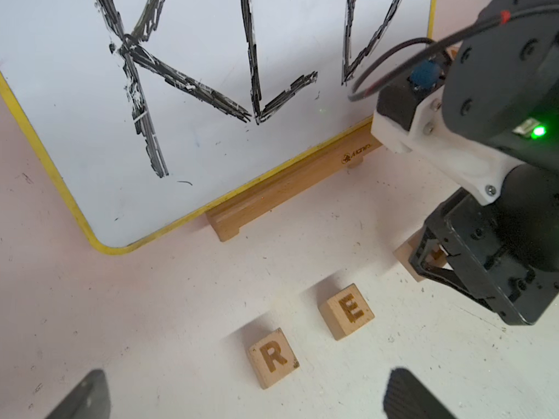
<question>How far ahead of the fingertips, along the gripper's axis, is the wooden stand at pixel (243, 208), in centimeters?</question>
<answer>21.6 centimeters</answer>
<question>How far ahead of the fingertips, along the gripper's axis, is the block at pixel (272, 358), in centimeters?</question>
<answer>13.6 centimeters</answer>
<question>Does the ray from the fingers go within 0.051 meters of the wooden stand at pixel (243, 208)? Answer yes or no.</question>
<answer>no</answer>
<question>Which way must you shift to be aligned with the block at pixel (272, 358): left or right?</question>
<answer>right</answer>
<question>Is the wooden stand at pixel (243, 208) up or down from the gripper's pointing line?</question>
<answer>down</answer>
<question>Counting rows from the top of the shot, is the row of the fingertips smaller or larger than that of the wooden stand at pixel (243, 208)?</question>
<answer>larger</answer>
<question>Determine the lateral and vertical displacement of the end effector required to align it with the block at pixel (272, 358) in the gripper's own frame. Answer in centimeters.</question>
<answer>right by 2.0 centimeters / down by 15.5 centimeters</answer>
